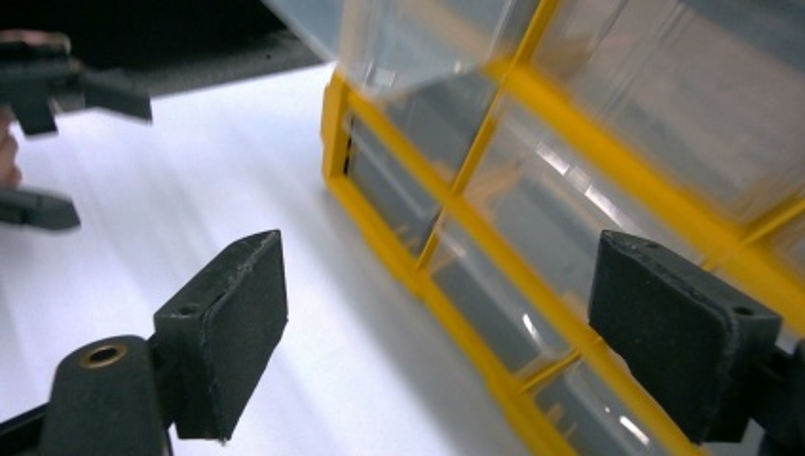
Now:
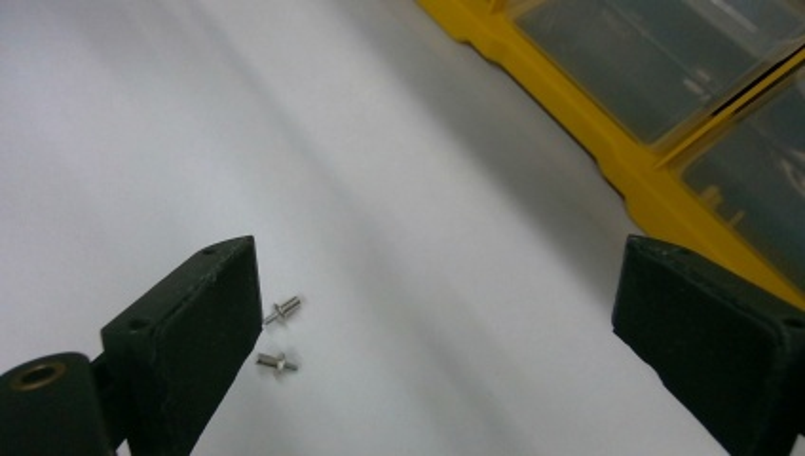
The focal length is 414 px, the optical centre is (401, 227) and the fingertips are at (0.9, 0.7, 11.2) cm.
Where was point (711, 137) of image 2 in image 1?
[545, 380]
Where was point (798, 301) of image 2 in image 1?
out of view
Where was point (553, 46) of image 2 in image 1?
[453, 297]
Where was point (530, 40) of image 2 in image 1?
[440, 291]
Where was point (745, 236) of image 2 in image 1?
[574, 446]
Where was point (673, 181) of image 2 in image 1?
[530, 402]
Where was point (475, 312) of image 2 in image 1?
out of view
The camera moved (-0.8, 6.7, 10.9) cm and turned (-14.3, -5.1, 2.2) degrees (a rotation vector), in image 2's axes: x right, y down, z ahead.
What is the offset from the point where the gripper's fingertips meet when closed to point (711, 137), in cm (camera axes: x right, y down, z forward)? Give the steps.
Same point in image 1: (545, 380)
Lens distortion: small
Corrected for the turn = (545, 380) rotated by (14.3, 5.1, -2.2) degrees = (582, 268)
Shift in y = 268 − 137 = 131 px
Pixels from centre = 268 − 227 = 41 px
Depth = (focal length × move down − pixels from centre × move ahead) ÷ shift = (414 × 6.7 − 41 × 10.9) ÷ 131 = (2773.8 − 446.9) ÷ 131 = 2326.9 ÷ 131 = 17.8 cm
Right of the camera ≈ 13.5 cm
Down from the camera ≈ -3.9 cm
Offset = (right, down, depth) − fingertips = (13.5, -3.9, 17.8) − (0.9, 0.7, 11.2) = (12.6, -4.6, 6.6) cm
Is that point where the fingertips would close? no
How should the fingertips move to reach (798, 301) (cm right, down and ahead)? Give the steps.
Same point in image 1: out of view, so can't triangulate
Depth ≈ 17.7 cm
Right of the camera = (x − centre x) × depth ÷ focal length = (798 − 401) × 17.7 ÷ 414 = 17.0 cm
Down from the camera = (y − centre y) × depth ÷ focal length = (301 − 227) × 17.7 ÷ 414 = 3.2 cm
Offset = (right, down, depth) − fingertips = (17.0, 3.2, 17.7) − (0.9, 0.7, 11.2) = (16.1, 2.5, 6.5) cm
Is that point where the fingertips would close? no
